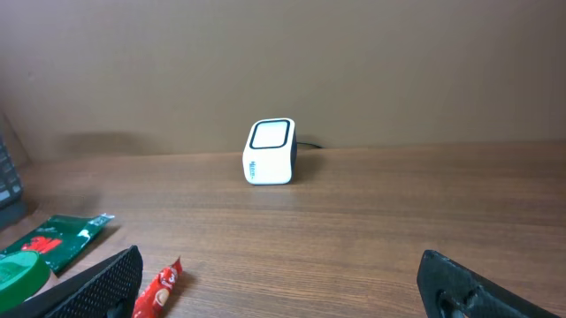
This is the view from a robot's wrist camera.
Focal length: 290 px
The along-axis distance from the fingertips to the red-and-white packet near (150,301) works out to 13.7 centimetres.
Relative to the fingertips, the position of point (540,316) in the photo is lower.
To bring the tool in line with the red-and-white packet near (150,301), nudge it left.
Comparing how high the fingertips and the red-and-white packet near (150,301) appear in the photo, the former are higher.
